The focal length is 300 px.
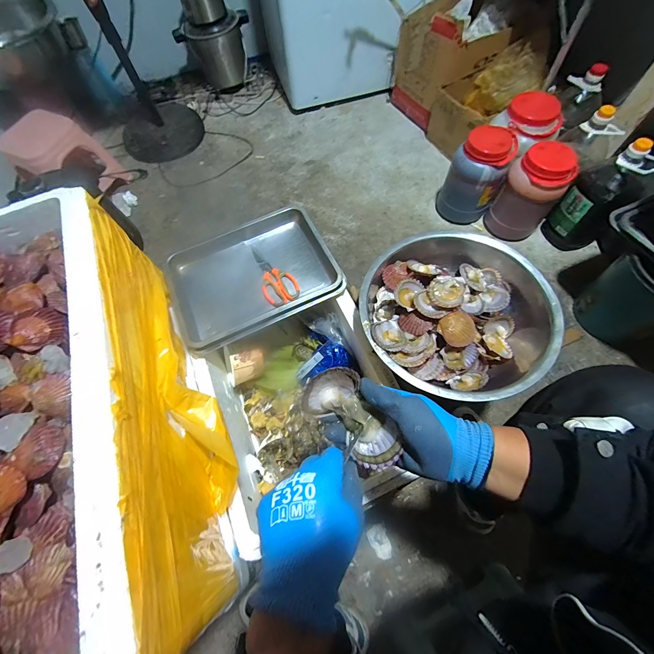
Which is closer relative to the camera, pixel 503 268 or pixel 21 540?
pixel 21 540

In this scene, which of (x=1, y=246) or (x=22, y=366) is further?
(x=1, y=246)

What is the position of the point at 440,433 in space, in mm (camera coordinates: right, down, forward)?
(119, 113, 320)

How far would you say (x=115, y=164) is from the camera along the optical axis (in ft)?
4.132

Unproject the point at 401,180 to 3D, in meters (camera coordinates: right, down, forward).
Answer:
(0.304, -0.596, 1.233)

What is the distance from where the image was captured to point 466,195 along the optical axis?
105.7cm

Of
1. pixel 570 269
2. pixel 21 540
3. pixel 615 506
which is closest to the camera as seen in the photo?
pixel 615 506

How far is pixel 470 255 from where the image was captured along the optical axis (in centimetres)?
70.9

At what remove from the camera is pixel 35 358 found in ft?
1.417

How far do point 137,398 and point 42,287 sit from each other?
252 mm

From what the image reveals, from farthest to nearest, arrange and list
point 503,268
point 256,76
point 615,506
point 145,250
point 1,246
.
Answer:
point 256,76
point 145,250
point 503,268
point 1,246
point 615,506

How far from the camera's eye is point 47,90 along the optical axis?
3.966ft

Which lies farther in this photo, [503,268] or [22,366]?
[503,268]

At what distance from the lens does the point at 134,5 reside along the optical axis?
133.5 cm

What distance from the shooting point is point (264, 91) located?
1.596 m

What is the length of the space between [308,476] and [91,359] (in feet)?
0.987

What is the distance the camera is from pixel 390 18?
3.965 feet

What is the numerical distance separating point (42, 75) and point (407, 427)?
180.7cm

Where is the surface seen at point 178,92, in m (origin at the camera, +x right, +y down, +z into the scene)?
(-0.782, -1.232, 1.595)

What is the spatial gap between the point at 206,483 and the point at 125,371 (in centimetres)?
25.5

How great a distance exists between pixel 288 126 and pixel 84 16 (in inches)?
36.51

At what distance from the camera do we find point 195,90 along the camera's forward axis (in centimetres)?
159.0

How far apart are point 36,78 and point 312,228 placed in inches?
51.96
